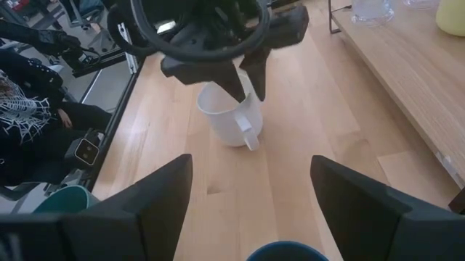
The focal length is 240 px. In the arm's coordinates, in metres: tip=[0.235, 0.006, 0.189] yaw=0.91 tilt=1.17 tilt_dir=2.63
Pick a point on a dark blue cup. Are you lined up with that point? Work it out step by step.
Dark blue cup: pixel (281, 250)
Spot straight below the gripper: (287, 240)
Offset right in the picture: about -0.007 m
Offset up in the picture: about -0.004 m
Picture right, in the arm's axes = (cos(yaw), sin(yaw)) = (cos(0.91), sin(0.91)) = (0.614, 0.790)
Picture up, in the arm's axes = (-sin(yaw), cos(yaw)) = (-0.790, 0.614)
Move = offset right * picture right + offset up * picture up = -0.007 * (0.614, 0.790) + (-0.004) * (-0.790, 0.614) = (-0.001, -0.008) m
New position = tip + move = (0.235, 0.006) + (-0.001, -0.008) = (0.234, -0.002) m
Distance to move = sqrt((-0.001)^2 + (-0.008)^2) = 0.008 m
Lined up (within 0.02 m)? 0.008 < 0.02, so yes
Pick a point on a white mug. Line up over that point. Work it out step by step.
White mug: pixel (235, 117)
Spot straight below the gripper: (287, 240)
Offset right in the picture: about -0.049 m
Offset up in the picture: about 0.180 m
Picture right, in the arm's axes = (cos(yaw), sin(yaw)) = (cos(0.91), sin(0.91)) = (0.614, 0.790)
Picture up, in the arm's axes = (-sin(yaw), cos(yaw)) = (-0.790, 0.614)
Move = offset right * picture right + offset up * picture up = -0.049 * (0.614, 0.790) + 0.180 * (-0.790, 0.614) = (-0.172, 0.072) m
New position = tip + move = (0.235, 0.006) + (-0.172, 0.072) = (0.063, 0.078) m
Distance to move = sqrt((-0.172)^2 + 0.072^2) = 0.186 m
Lined up to begin with (within 0.02 m)? 0.186 >= 0.02, so no
